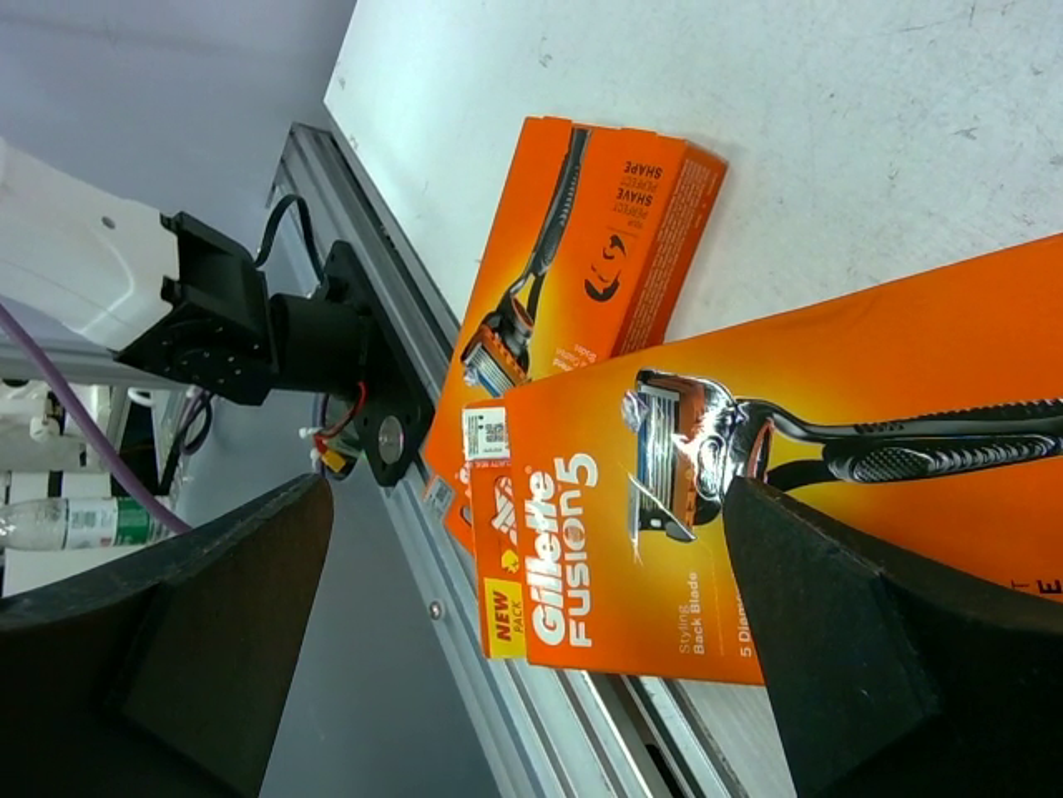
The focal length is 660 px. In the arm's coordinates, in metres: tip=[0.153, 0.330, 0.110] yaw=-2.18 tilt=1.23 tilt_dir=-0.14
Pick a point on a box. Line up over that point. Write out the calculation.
Box: pixel (603, 206)
Spot straight below the gripper: (702, 481)
Gap right in the picture: about -0.050 m
Gap up in the picture: about 0.105 m
Picture right, in the arm's axes = (cos(yaw), sin(yaw)) = (cos(-2.18), sin(-2.18)) = (-0.572, -0.820)
Picture up, in the arm's axes = (-sin(yaw), cos(yaw)) = (0.820, -0.572)
Move = gap right * picture right + gap up * picture up = -0.050 * (-0.572, -0.820) + 0.105 * (0.820, -0.572) = (0.115, -0.019) m
New position = tip + move = (0.153, 0.330) + (0.115, -0.019) = (0.268, 0.311) m
Length of the move = sqrt(0.115^2 + (-0.019)^2) = 0.117 m
Already lined up (within 0.02 m)? 0.117 >= 0.02, so no
